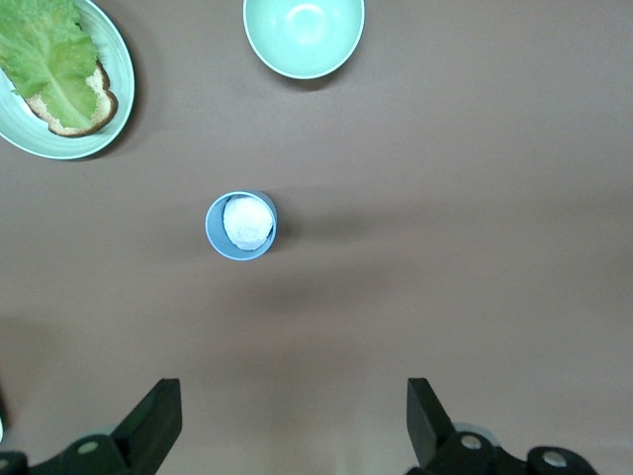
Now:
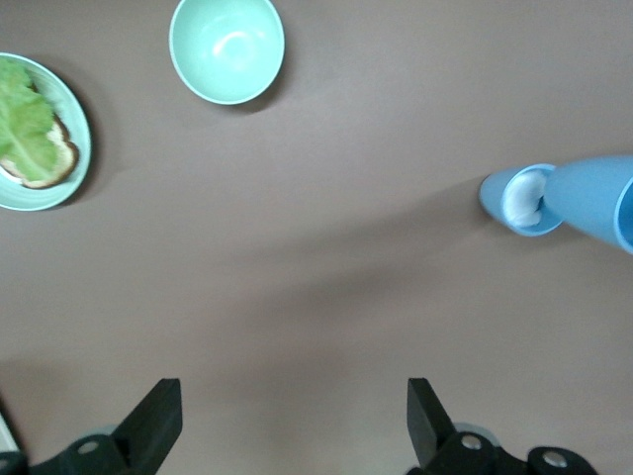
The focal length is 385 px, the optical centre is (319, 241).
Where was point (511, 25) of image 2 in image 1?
[575, 45]
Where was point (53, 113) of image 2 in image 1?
[97, 57]
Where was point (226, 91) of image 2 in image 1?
[290, 64]
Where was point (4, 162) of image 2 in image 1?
[32, 102]
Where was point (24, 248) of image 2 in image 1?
[37, 199]
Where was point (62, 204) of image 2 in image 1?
[91, 156]
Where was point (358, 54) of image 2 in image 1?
[426, 49]
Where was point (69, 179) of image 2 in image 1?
[102, 131]
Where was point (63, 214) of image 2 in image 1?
[89, 167]
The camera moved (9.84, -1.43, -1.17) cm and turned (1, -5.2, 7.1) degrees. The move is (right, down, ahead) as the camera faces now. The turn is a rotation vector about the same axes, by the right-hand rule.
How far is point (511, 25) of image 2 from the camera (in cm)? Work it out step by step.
Match in image 1: (575, 45)
Lens distortion: small
With the camera's turn undone = (575, 45) rotated by (-1, 5.2, -7.1) degrees = (598, 7)
Shift in x = 598 − 511 = 87 px
Pixels from centre = 598 − 319 = 279 px
Depth = (focal length × move right − pixels from centre × move ahead) ÷ shift = (385 × 9.84 − 279 × (-1.17)) ÷ 87 = (3788.4 − (-326.43)) ÷ 87 = 4114.83 ÷ 87 = 47.3 cm
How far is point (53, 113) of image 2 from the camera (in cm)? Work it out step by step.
Match in image 1: (97, 57)
Lens distortion: small
With the camera's turn undone = (97, 57) rotated by (-1, 5.2, -7.1) degrees = (124, 99)
Shift in x = 124 − 53 = 71 px
Pixels from centre = 124 − 319 = -195 px
Depth = (focal length × move right − pixels from centre × move ahead) ÷ shift = (385 × 9.84 − (-195) × (-1.17)) ÷ 71 = (3788.4 − 228.15) ÷ 71 = 3560.25 ÷ 71 = 50.1 cm
